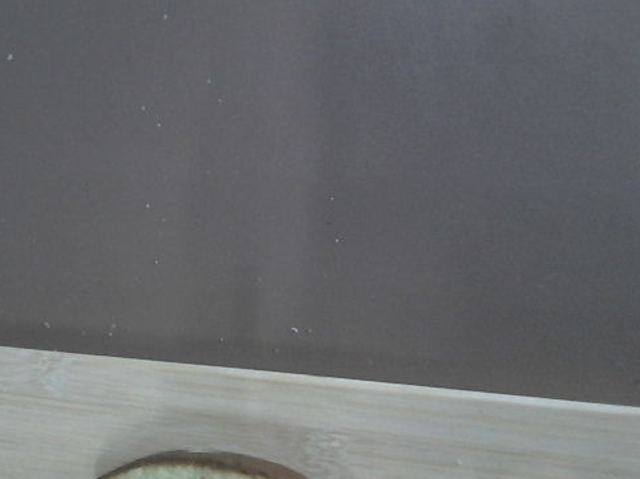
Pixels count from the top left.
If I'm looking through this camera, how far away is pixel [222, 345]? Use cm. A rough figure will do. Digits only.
24
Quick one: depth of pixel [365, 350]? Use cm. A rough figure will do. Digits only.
24
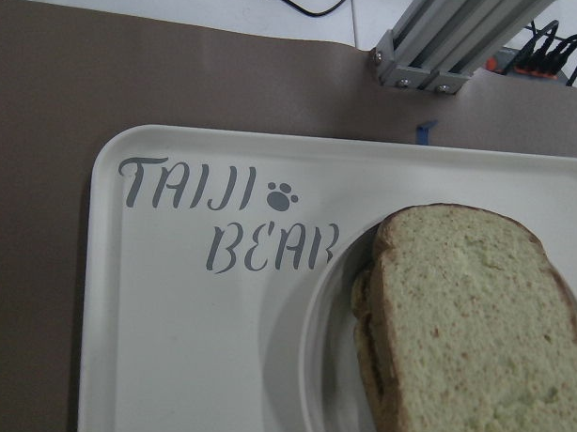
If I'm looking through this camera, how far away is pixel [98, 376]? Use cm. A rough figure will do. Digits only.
22
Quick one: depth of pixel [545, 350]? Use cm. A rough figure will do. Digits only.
21
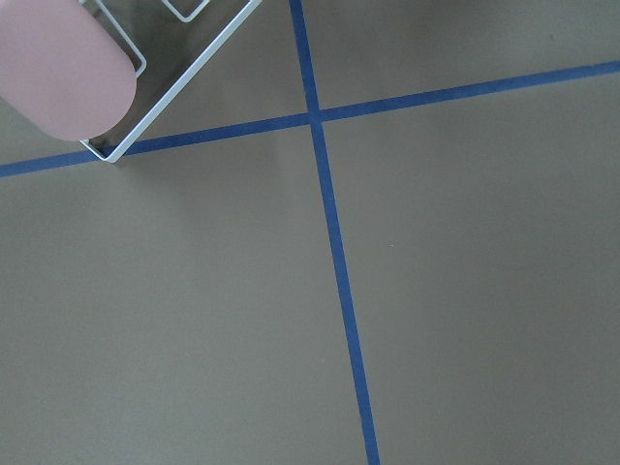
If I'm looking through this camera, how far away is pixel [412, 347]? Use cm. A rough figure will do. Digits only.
38
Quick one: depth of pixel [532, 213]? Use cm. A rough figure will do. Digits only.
38
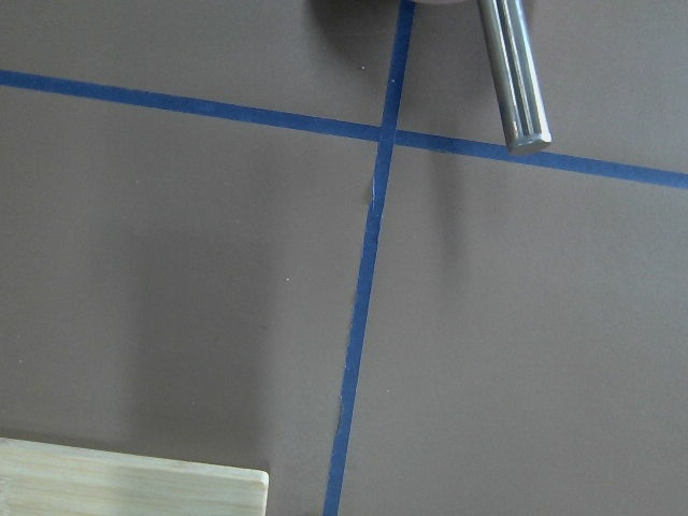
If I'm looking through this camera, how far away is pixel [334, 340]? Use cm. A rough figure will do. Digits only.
34
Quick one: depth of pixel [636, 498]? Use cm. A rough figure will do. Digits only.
35
